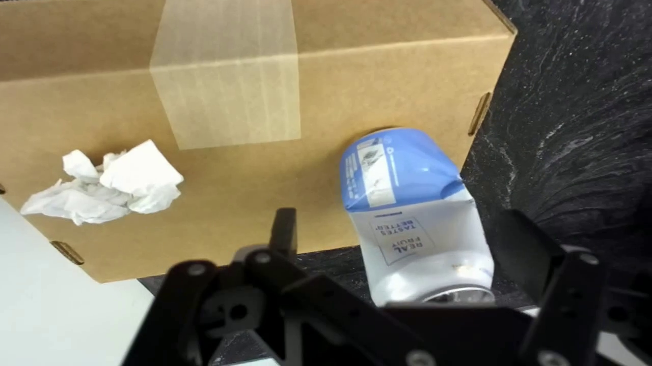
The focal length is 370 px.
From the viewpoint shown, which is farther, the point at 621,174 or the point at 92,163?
the point at 621,174

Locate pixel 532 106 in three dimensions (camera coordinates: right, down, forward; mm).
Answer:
(200, -76, 368)

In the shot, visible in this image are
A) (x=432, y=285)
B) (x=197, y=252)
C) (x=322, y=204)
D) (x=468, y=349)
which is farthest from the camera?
(x=197, y=252)

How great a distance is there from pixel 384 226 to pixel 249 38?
125 mm

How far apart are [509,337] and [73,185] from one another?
8.79 inches

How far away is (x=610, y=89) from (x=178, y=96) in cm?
39.9

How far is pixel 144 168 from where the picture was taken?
0.661ft

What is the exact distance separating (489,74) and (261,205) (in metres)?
0.180

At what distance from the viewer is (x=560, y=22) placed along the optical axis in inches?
11.75

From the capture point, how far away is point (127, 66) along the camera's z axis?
0.614 ft

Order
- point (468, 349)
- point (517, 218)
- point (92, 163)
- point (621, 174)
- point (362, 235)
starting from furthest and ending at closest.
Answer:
1. point (621, 174)
2. point (92, 163)
3. point (362, 235)
4. point (517, 218)
5. point (468, 349)

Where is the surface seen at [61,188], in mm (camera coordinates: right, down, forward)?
(-144, 2, 202)

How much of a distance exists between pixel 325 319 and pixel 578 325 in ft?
0.181

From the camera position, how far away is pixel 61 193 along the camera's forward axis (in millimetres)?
199

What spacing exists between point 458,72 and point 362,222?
0.347 feet

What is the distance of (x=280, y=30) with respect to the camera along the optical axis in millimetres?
206

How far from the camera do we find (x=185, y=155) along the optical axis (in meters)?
0.234

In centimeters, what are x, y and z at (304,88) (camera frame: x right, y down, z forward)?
(-1.3, -5.4, 21.0)

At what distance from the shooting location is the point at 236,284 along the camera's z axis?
0.363 feet

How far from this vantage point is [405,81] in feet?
0.720

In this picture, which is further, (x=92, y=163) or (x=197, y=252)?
(x=197, y=252)

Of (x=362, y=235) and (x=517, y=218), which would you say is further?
(x=362, y=235)

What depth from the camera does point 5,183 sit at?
22.8 cm
